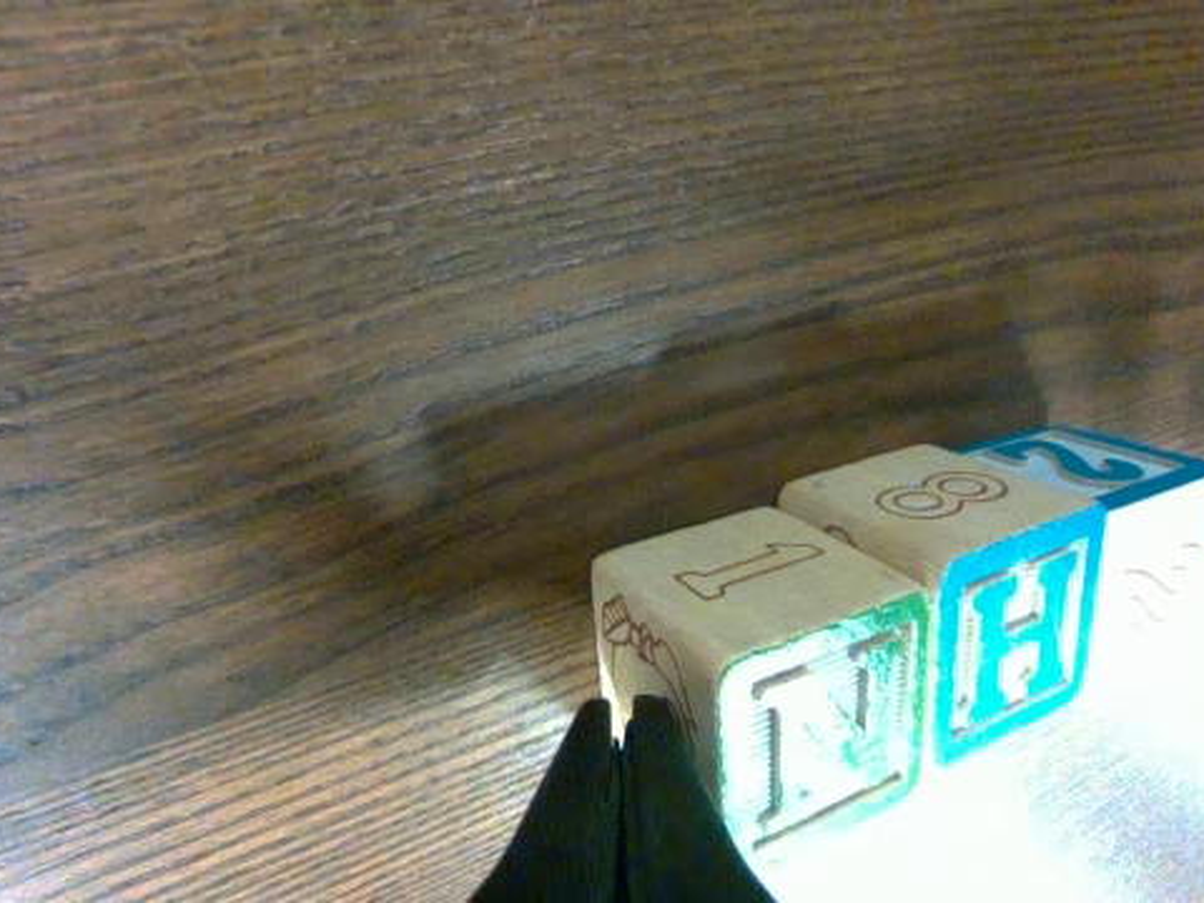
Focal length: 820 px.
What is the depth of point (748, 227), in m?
0.105
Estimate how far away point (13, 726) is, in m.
0.081
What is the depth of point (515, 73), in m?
0.087
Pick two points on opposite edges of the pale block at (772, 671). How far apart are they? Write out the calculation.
Real size ≈ 3.9 cm
Edge pixels: (728, 516), (815, 820)
Size in pixels = √((815 - 728)² + (820 - 516)²) = 316 px
